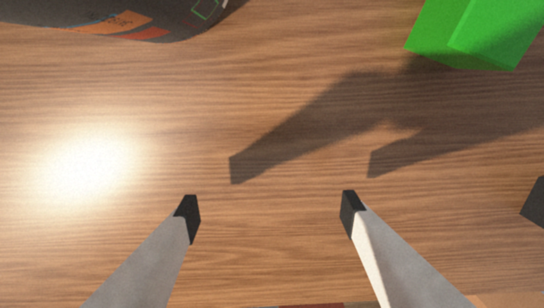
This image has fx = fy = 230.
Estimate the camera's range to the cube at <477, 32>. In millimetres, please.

91 millimetres.

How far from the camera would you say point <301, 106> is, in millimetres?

133 millimetres.

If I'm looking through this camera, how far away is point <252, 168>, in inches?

5.8 inches.

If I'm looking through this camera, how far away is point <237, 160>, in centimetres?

14.4 centimetres.

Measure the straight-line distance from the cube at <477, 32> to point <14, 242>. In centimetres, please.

29.1 centimetres.

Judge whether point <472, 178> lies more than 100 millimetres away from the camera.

Yes.

